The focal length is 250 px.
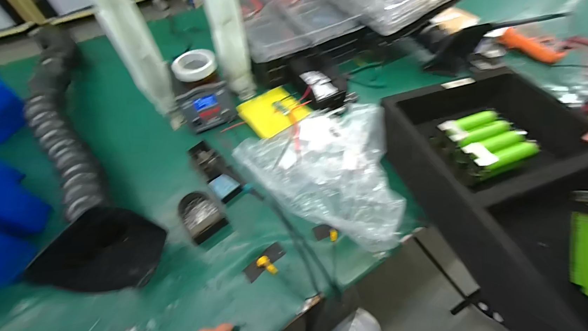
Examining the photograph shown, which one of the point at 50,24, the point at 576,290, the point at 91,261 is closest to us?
the point at 576,290

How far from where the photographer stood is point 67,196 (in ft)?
1.492

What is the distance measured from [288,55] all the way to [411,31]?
395 mm

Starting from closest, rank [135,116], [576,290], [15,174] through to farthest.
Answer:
[576,290] < [15,174] < [135,116]

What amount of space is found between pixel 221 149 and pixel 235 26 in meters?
0.308

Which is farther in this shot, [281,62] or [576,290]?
[281,62]

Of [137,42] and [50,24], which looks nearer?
[137,42]

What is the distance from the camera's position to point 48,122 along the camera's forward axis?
0.554 m

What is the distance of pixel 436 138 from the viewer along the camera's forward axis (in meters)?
0.588

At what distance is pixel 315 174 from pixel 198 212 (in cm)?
26.8

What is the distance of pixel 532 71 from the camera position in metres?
0.835

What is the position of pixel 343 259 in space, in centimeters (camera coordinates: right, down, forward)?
(9.3, 17.5, 47.1)

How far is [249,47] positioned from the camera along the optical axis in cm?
68.1

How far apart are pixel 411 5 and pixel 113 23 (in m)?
0.750

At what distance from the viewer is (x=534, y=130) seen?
63.1 centimetres

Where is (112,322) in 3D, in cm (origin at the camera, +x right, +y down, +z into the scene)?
(-32.0, 27.7, 44.7)

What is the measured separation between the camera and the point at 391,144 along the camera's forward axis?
1.902ft

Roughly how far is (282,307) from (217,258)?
15.8 cm

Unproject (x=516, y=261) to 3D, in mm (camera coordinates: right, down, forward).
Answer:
(316, 136, 359)

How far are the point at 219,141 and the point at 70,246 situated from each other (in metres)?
0.352

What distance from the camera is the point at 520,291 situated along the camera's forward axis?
0.365 m

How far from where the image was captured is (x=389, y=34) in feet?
2.416

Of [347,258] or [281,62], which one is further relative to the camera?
[281,62]
